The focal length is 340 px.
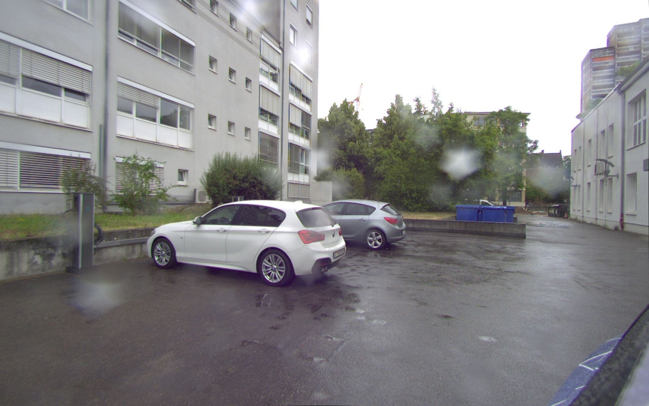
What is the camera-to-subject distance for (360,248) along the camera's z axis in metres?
10.3

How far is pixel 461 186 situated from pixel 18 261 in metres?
23.1

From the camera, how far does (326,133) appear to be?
41.0 metres

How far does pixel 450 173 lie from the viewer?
77.9ft

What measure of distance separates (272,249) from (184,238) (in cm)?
203

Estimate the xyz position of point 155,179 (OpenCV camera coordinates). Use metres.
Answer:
(-7.37, -0.84, 15.08)

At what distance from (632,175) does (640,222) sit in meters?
3.05

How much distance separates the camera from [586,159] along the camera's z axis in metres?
29.3

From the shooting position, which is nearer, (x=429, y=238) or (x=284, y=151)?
(x=429, y=238)

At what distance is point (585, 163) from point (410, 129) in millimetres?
16767

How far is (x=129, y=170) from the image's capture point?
11921mm

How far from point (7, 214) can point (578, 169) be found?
40.7 metres

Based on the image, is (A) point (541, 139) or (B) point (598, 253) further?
(A) point (541, 139)

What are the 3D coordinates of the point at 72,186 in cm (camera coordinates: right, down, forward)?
(-608, -29, 823)

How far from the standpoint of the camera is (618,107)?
2168 cm

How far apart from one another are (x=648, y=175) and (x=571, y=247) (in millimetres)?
11412

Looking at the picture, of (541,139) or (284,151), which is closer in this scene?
(284,151)

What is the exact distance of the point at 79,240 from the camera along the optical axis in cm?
621

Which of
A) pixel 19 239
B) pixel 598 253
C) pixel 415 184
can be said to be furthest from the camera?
pixel 415 184

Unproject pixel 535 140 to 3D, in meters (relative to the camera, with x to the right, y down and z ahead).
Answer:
(30.31, -7.99, 47.29)

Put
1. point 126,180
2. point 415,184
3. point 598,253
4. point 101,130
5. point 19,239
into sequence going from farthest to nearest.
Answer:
1. point 415,184
2. point 101,130
3. point 126,180
4. point 598,253
5. point 19,239

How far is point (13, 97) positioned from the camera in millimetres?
10229

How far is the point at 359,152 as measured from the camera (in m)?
39.2
